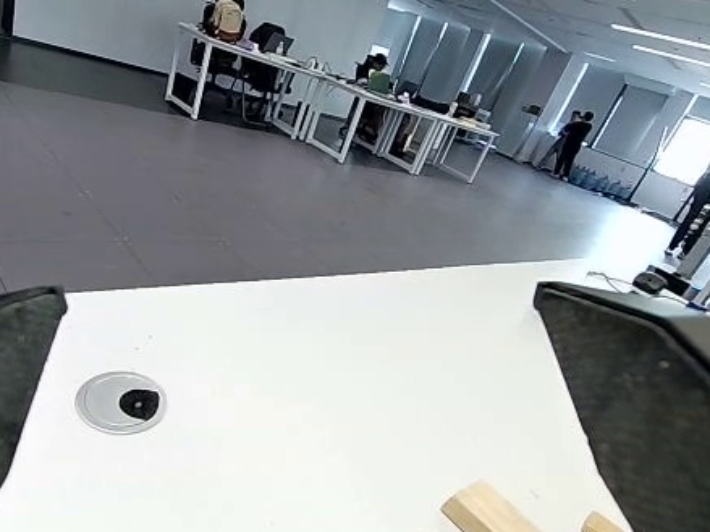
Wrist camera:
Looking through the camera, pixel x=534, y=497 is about 421mm away.
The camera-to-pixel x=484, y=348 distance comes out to 655mm.
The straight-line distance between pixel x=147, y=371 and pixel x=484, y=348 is 435mm.
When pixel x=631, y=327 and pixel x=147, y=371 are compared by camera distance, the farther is pixel x=147, y=371.
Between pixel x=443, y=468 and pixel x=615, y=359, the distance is 375mm.
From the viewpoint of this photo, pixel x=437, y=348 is 604mm away.
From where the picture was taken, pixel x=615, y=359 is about 73mm away.
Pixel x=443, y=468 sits 412mm from the camera.
